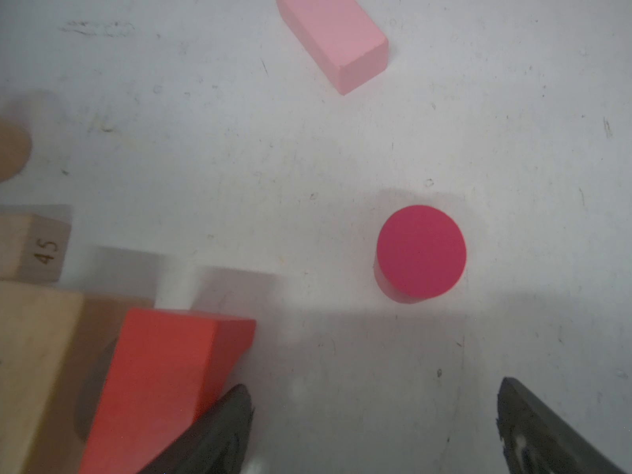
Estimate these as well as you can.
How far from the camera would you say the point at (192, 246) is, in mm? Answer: 128
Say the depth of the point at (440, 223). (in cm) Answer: 8
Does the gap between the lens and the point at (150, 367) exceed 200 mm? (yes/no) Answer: No.
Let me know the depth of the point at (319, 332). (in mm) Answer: 108
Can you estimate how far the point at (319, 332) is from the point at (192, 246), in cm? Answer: 7
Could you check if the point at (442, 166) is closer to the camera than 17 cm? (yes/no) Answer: Yes.
